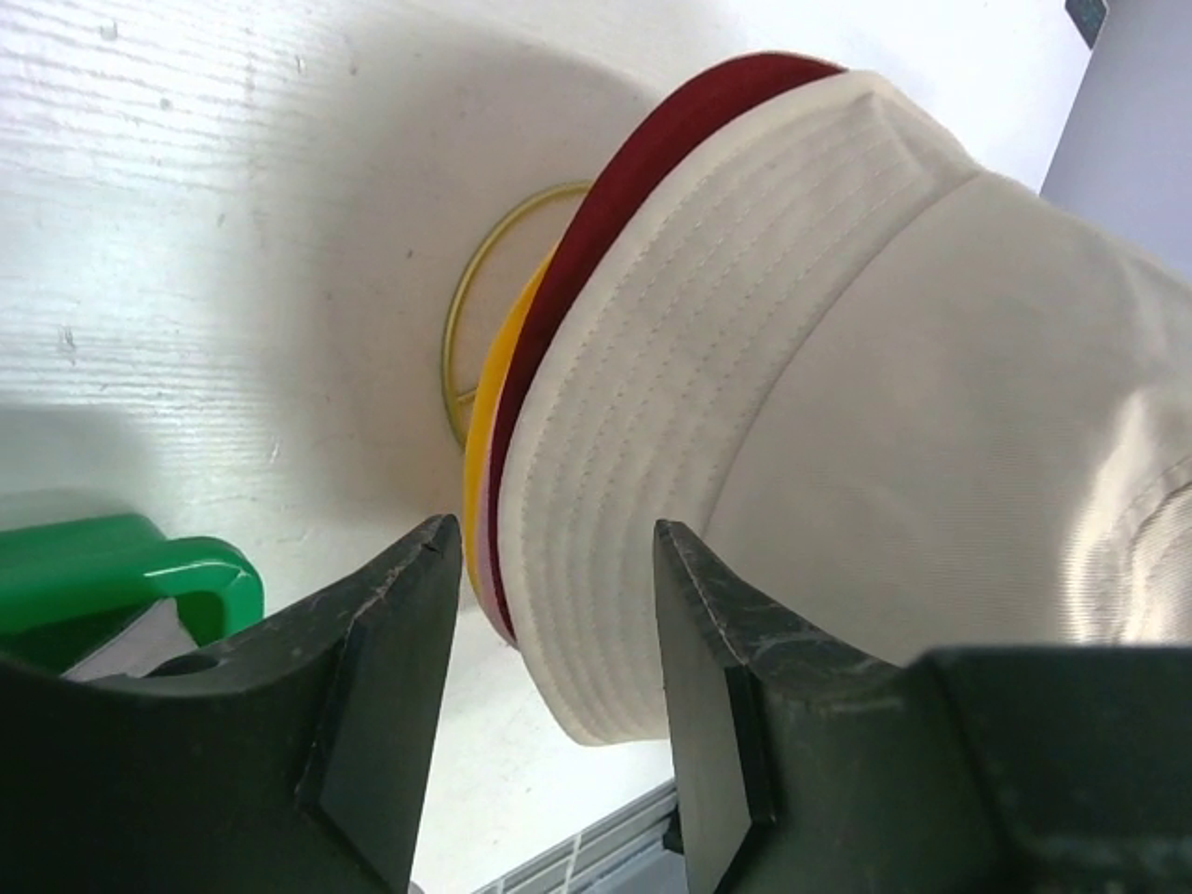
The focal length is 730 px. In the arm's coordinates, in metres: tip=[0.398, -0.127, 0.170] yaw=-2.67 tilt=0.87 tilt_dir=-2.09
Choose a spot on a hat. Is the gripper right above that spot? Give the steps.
Hat: pixel (842, 354)
Spot straight below the gripper: (254, 365)
Offset right in the picture: about 0.071 m
Offset up in the picture: about 0.028 m
Picture right, in the arm's axes = (cos(yaw), sin(yaw)) = (cos(-2.67), sin(-2.67)) = (-0.891, -0.454)
Picture up, in the arm's axes = (-sin(yaw), cos(yaw)) = (0.454, -0.891)
Move = offset right * picture right + offset up * picture up = 0.071 * (-0.891, -0.454) + 0.028 * (0.454, -0.891) = (-0.051, -0.057) m
Target = tip + move = (0.398, -0.127) + (-0.051, -0.057) = (0.347, -0.184) m
Length of the move = sqrt((-0.051)^2 + (-0.057)^2) = 0.076 m
Lined up (within 0.02 m)? 0.076 >= 0.02, so no
